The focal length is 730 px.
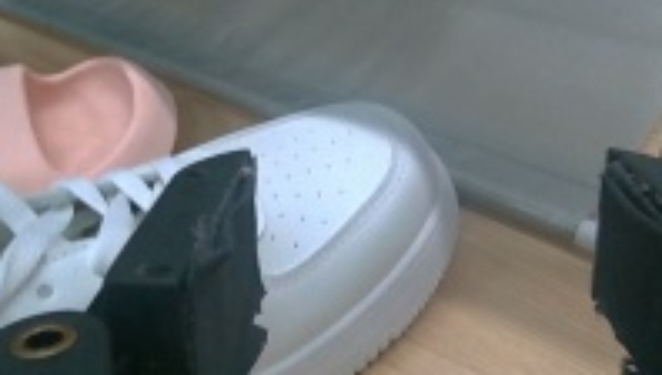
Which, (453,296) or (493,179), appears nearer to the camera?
(453,296)

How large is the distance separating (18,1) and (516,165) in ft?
1.228

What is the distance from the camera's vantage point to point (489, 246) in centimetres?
28.1

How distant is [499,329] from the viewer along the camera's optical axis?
25.5cm

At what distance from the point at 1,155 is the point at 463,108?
20.0 cm

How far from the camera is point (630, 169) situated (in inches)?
3.75

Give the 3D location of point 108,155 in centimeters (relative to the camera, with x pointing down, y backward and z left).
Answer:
(-1.4, -30.9, 9.3)

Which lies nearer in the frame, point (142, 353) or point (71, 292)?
point (142, 353)

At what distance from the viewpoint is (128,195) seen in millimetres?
225

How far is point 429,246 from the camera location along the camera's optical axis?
0.826ft

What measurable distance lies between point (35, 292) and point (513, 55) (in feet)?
0.846

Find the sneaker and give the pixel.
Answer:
[302,246]

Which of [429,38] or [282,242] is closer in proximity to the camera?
[282,242]

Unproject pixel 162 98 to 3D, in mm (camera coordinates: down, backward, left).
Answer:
(-41, -335, 77)

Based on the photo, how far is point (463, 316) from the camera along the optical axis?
0.261 metres

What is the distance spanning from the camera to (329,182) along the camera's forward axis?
23.9cm

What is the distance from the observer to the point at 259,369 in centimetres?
22.5
